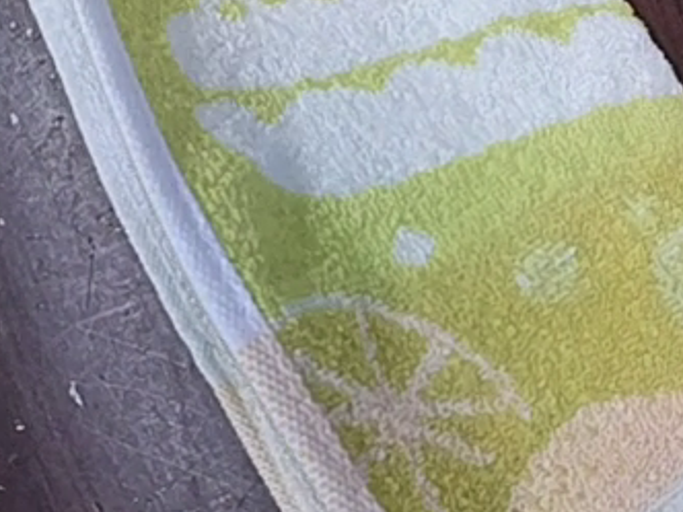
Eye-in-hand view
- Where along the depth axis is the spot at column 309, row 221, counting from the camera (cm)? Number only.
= 13.9
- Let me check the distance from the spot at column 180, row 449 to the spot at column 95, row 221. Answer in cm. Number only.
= 5.9
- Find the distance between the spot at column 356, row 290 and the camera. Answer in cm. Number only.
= 13.6
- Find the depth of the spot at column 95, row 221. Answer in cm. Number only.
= 16.6
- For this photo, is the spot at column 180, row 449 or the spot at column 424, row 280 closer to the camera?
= spot at column 424, row 280
